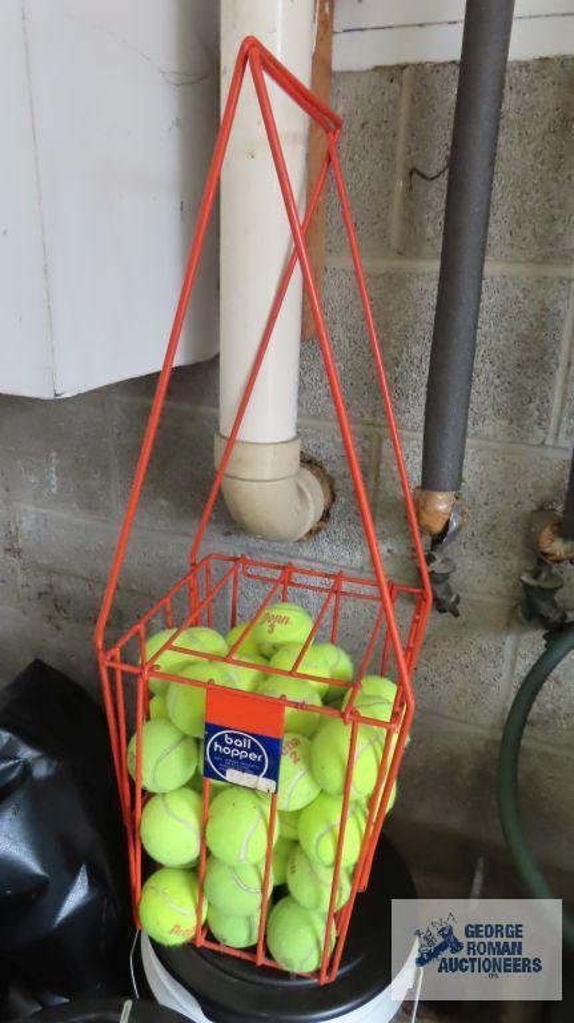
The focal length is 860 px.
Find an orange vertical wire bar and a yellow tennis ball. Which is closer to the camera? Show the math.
Orange vertical wire bar: pixel (329, 360), depth ≈ 62.6 cm
Yellow tennis ball: pixel (338, 758), depth ≈ 71.2 cm
Depths: 62.6 < 71.2
Closer to the camera: orange vertical wire bar
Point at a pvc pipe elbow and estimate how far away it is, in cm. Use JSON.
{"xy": [272, 489], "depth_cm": 87.2}
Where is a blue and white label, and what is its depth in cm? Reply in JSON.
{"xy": [241, 758], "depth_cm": 70.6}
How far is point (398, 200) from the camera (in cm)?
89.2
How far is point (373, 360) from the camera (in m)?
0.948
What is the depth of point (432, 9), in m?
0.839
